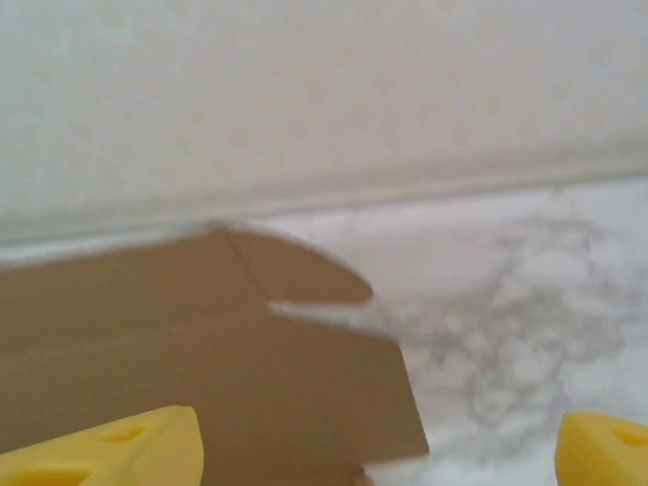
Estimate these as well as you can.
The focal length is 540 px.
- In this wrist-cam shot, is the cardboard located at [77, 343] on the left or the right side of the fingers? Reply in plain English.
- From what I can see, left.
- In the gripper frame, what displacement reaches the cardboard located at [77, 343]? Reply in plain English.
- It's 12.1cm to the left, 6.0cm down and 10.5cm forward.
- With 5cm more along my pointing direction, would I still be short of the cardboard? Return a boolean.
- True
